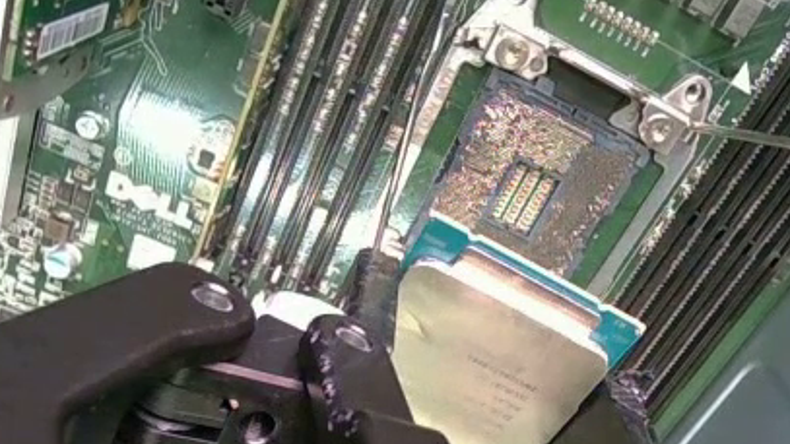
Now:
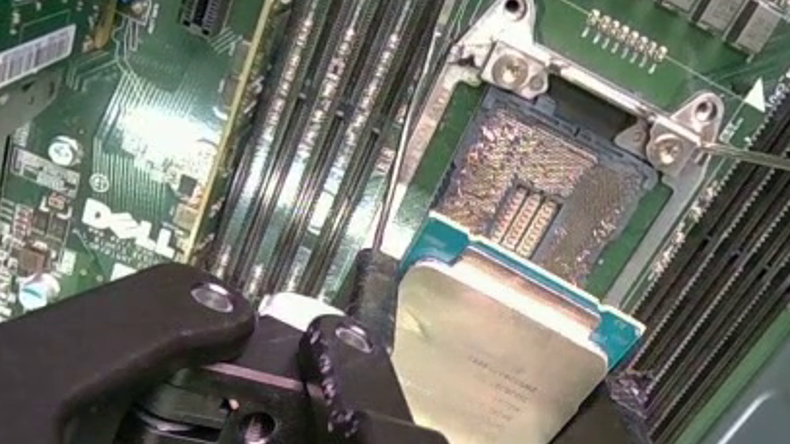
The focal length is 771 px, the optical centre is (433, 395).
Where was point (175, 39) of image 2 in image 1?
[197, 20]
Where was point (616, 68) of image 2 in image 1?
[611, 51]
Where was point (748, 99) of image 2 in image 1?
[735, 82]
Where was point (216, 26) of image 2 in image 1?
[237, 7]
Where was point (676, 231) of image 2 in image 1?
[667, 207]
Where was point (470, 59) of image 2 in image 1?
[475, 41]
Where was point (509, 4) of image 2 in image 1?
out of view
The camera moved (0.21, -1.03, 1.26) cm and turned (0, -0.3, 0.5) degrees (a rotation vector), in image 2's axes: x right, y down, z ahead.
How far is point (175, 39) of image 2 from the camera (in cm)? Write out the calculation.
Match in image 1: (197, 20)
Lens distortion: small
With the camera's turn undone = (197, 20) rotated by (0, 0.3, -0.5) degrees = (198, 23)
Disparity in x = 198 − 175 = 23 px
Pixels from centre = 198 − 433 = -235 px
Depth = (focal length × move right − pixels from centre × move ahead) / disparity = (771 × 0.21 − (-235) × 1.26) / 23 = (161.91 − (-296.1)) / 23 = 458.01 / 23 = 19.9 cm
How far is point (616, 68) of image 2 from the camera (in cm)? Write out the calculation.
Match in image 1: (611, 51)
Lens distortion: small
With the camera's turn undone = (611, 51) rotated by (0, 0.3, -0.5) degrees = (612, 49)
Disparity in y = 49 − 68 = -19 px
Pixels from centre = 49 − 395 = -346 px
Depth = (focal length × move down − pixels from centre × move ahead) / disparity = (771 × (-1.03) − (-346) × 1.26) / (-19) = (-794.13 − (-435.96)) / (-19) = -358.17 / (-19) = 18.9 cm
